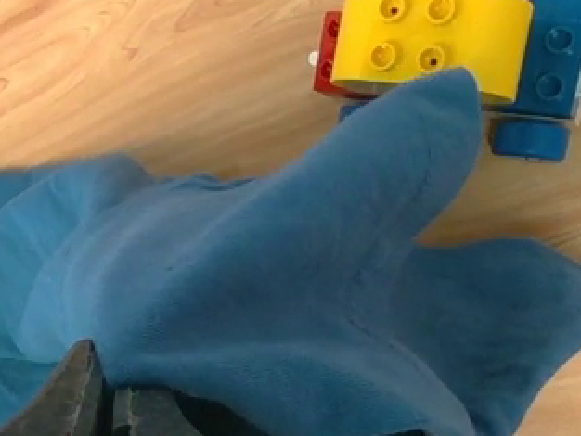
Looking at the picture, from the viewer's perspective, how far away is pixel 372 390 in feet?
0.509

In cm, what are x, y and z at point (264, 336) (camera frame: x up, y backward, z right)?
(-2.4, -16.1, -0.6)

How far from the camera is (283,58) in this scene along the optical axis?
1.270 ft

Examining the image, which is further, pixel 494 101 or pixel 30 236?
pixel 30 236

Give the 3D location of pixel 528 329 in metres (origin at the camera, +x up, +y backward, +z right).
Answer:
(-0.039, -0.293, 0.081)

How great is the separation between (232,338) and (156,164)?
0.883 ft

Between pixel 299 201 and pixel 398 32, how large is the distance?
11.6 cm

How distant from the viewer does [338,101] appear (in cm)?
37.5

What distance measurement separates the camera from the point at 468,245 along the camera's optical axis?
12.61 inches

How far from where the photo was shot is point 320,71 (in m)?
0.328

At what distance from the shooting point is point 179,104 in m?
0.407

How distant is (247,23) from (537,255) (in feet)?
0.575

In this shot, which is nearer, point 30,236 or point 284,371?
point 284,371

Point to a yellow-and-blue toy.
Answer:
(451,56)

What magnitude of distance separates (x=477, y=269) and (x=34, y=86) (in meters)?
0.270

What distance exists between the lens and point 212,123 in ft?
1.311

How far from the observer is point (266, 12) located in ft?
1.280

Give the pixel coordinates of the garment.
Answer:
(203, 269)

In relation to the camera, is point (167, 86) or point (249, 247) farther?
point (167, 86)
